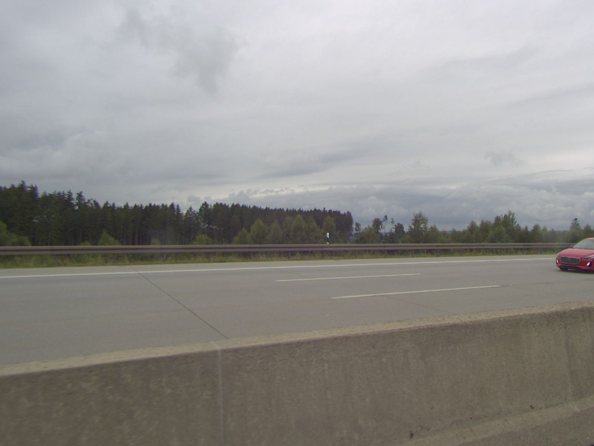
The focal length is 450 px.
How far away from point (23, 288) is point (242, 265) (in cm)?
787

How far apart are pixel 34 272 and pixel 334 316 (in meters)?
10.9

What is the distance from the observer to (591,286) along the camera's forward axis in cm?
1303

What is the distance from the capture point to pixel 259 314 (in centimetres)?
882

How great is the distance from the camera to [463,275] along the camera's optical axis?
613 inches

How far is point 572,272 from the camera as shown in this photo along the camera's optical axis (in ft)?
54.5

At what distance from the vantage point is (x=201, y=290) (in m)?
11.4

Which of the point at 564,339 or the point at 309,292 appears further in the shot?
the point at 309,292

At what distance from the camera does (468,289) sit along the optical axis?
12.2 metres

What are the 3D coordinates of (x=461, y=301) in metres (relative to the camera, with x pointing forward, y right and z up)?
(10.25, 3.86, -1.76)

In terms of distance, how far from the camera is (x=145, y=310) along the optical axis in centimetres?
898

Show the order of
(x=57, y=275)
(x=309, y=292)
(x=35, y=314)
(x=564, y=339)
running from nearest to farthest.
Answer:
1. (x=564, y=339)
2. (x=35, y=314)
3. (x=309, y=292)
4. (x=57, y=275)

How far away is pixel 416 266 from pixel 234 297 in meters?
10.1

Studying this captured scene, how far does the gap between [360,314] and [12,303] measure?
23.2 feet

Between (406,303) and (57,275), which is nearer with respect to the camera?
(406,303)

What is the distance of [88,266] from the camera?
16758mm

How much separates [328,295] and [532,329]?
830 cm

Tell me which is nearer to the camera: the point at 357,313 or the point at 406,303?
the point at 357,313

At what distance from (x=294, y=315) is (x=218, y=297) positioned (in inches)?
106

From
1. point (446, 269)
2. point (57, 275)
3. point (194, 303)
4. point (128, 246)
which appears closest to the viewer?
point (194, 303)

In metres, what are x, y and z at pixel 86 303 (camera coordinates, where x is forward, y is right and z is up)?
(9.69, -4.37, -1.62)

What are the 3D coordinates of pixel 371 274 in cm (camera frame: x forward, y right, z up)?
(1549, 261, -172)

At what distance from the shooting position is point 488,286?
42.3ft
